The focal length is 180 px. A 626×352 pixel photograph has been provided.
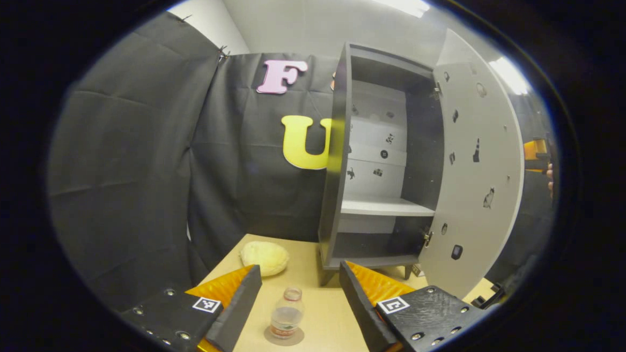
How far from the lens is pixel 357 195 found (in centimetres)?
73.2

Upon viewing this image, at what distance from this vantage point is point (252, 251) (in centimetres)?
54.2

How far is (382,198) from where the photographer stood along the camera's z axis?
69.9 cm

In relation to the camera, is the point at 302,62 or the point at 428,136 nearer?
the point at 428,136

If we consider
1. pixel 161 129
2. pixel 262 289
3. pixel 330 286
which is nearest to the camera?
pixel 262 289

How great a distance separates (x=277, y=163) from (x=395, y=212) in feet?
2.066

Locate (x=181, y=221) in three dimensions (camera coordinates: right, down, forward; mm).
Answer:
(-711, 271, 694)

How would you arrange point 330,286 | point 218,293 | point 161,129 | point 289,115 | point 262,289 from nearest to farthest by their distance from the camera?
point 218,293 < point 262,289 < point 330,286 < point 161,129 < point 289,115

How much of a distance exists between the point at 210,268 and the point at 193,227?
0.344 m

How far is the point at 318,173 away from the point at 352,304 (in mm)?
812

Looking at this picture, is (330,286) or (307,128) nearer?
(330,286)

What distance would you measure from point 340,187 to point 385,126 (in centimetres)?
51.0

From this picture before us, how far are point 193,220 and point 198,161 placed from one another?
396mm

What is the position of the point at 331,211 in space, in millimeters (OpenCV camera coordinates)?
(60, 127, 522)

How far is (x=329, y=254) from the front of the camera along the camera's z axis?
0.478 metres

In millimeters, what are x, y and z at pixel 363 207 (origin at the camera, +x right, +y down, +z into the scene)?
(158, 110, 507)

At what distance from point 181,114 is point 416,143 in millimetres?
1218

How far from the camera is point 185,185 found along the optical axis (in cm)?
74.9

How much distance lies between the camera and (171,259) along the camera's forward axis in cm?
56.6

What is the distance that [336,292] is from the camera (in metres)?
0.473

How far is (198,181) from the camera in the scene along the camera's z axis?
0.805 metres

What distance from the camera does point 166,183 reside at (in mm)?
626

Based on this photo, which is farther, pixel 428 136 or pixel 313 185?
pixel 313 185
